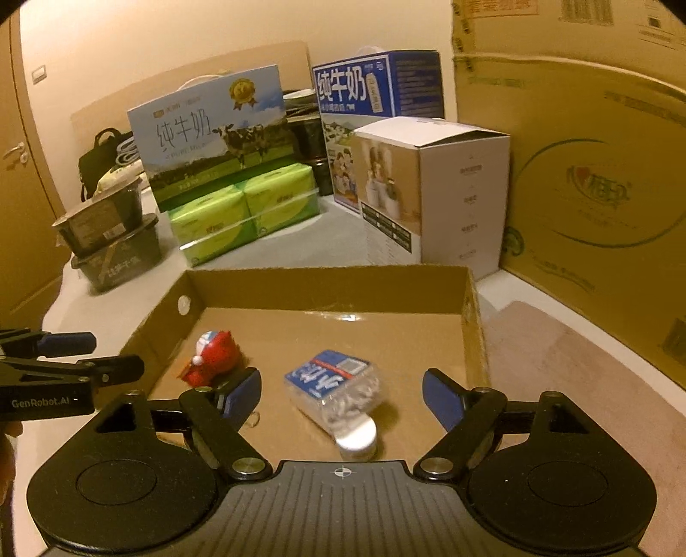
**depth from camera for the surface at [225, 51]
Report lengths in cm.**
120.7 cm

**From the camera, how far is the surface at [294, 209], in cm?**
55.0 cm

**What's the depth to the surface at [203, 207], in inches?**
18.4 in

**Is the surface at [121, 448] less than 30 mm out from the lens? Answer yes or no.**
no

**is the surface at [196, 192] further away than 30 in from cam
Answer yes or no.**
no

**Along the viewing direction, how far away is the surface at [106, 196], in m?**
0.426 m

